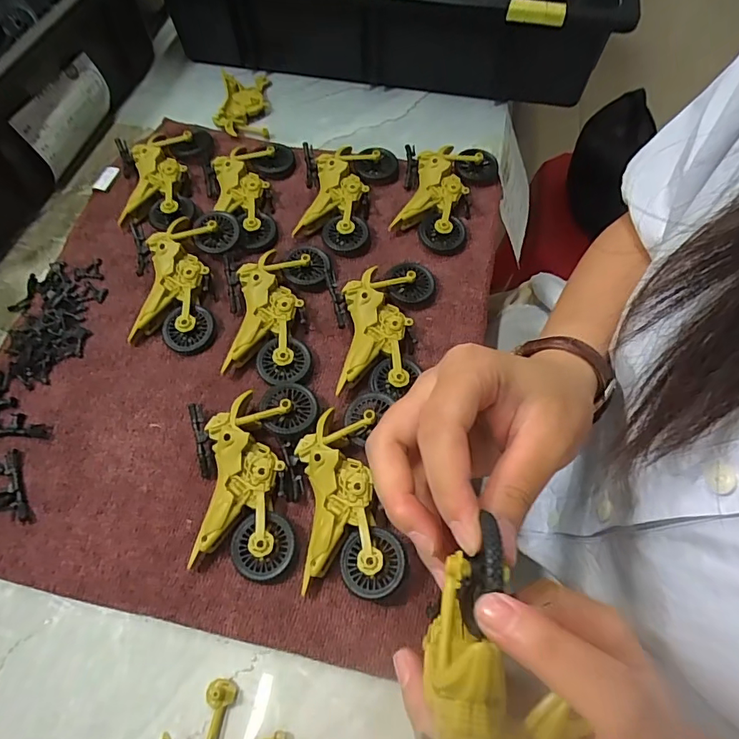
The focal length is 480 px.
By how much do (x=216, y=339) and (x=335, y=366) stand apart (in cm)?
8.9

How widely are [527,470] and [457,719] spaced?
0.270 ft

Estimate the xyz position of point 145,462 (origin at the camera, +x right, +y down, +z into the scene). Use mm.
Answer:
(-144, 60, 307)

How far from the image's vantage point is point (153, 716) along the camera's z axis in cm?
25.3

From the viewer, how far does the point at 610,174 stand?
78.5 centimetres

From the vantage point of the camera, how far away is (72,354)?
340 millimetres

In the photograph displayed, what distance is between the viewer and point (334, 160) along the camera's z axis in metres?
0.405

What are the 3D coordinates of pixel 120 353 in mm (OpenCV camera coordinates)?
(-178, -11, 342)

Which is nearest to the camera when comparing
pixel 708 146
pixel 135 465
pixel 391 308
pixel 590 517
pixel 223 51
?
pixel 708 146

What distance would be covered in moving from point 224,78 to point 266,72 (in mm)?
44

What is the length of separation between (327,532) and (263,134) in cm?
37.2

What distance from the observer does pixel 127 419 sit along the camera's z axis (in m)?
0.320

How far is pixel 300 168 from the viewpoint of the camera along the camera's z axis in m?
0.422

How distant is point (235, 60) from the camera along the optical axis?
0.493m

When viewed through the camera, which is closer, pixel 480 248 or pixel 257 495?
pixel 257 495

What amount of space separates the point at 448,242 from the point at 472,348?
212mm

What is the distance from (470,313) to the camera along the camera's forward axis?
0.360m

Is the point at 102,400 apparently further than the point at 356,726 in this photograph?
Yes

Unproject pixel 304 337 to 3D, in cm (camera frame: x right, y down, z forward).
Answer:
(-4.8, -2.3, 35.4)

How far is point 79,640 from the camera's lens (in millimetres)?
267

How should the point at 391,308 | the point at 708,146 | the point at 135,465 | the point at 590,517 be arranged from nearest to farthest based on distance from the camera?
1. the point at 708,146
2. the point at 590,517
3. the point at 135,465
4. the point at 391,308

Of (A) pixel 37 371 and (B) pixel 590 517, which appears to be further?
(A) pixel 37 371

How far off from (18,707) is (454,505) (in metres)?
0.269
